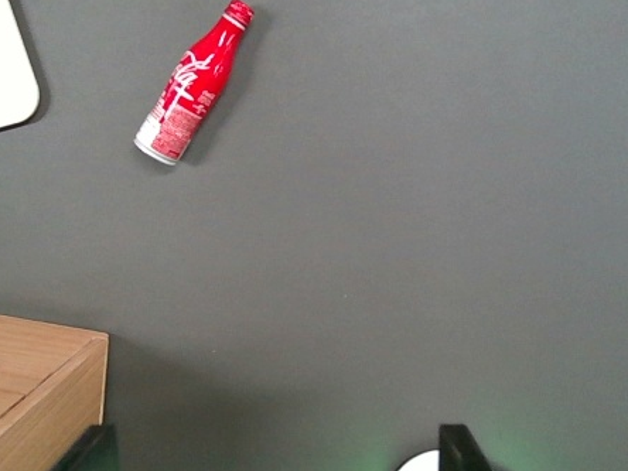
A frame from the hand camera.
Seen from the camera, of the surface at (528, 279) and the coke bottle at (190, 84) the further one is the surface at (528, 279).
The surface at (122, 65) has a depth from the camera of 24.3 in.
The depth of the surface at (426, 68) is 24.1 in.
